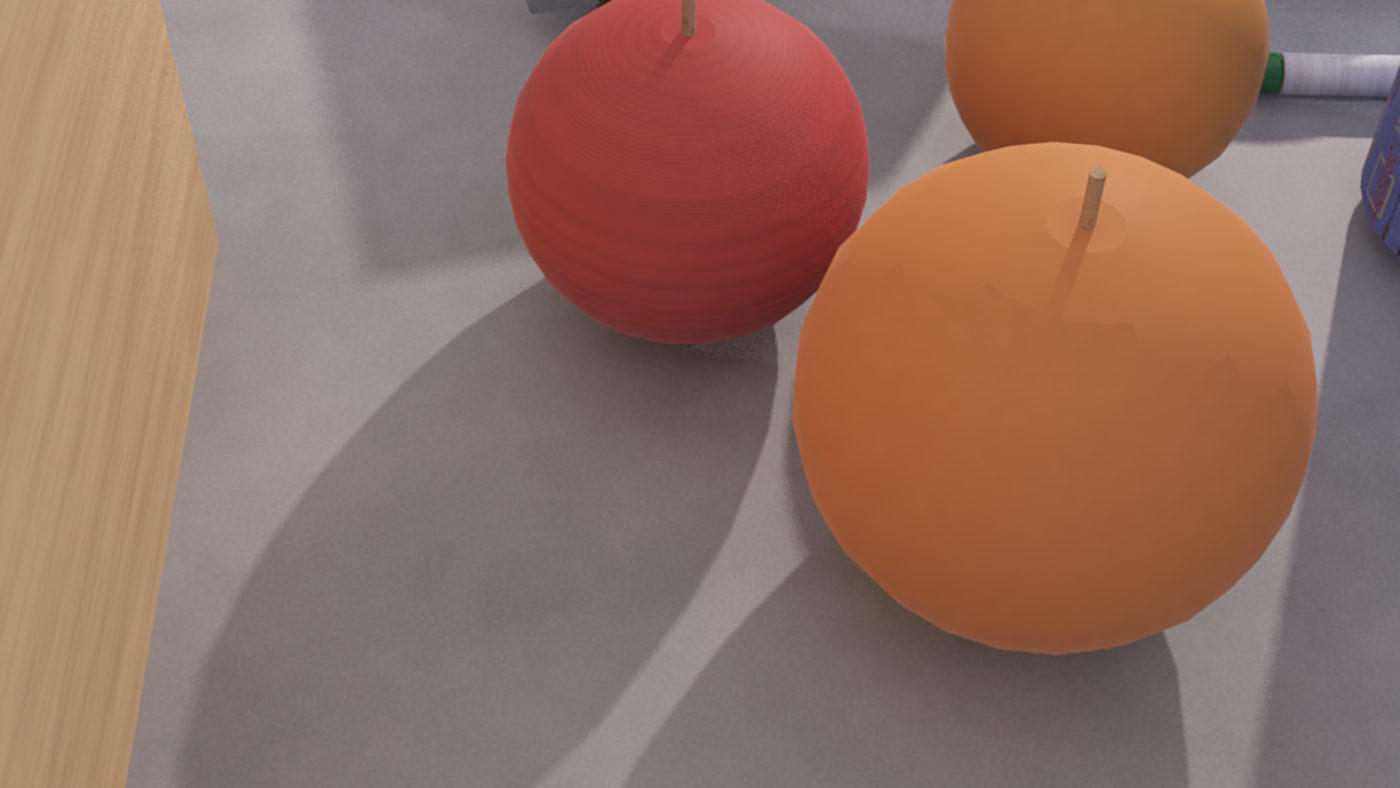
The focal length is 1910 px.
pixel (22, 196) observed depth: 260 millimeters
direct distance pixel (503, 215)–pixel (699, 730): 128 millimeters
distance from pixel (57, 782) to pixel (895, 90): 236 millimeters
depth of pixel (895, 90): 419 millimeters
depth at pixel (822, 174): 332 millimeters
